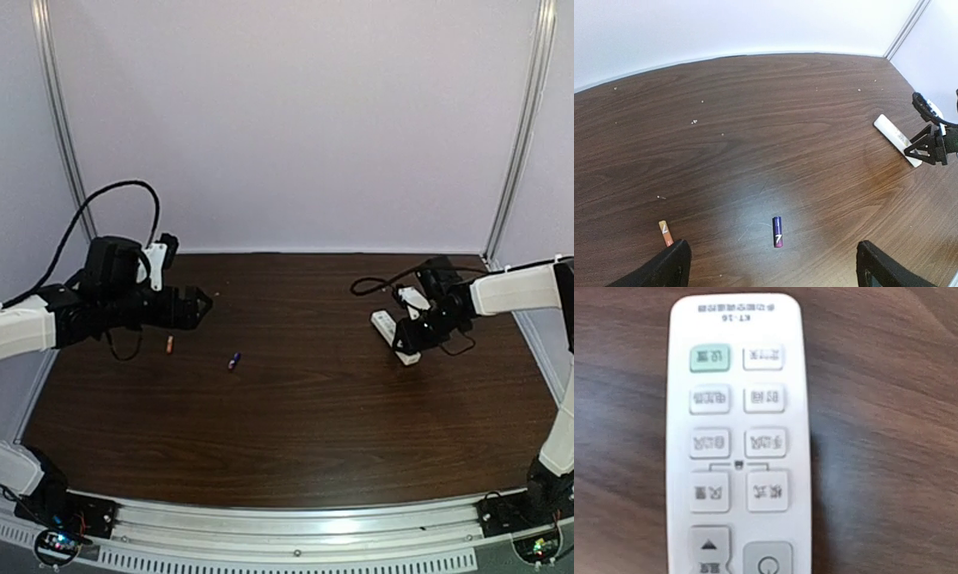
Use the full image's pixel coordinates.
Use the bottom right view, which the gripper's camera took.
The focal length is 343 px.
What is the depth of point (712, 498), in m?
0.081
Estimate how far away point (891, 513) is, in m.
0.099
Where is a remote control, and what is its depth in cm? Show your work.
Location: (738, 513)
Endpoints: (667, 505), (811, 502)
Apparent span = sqrt((811 - 667)^2 + (505 - 502)^2) = 144 px
Real span ≈ 3.5 cm
Distance from the camera = focal length * real span / apparent span = 343 * 3.5 / 144 = 8.3 cm
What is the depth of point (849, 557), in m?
0.100
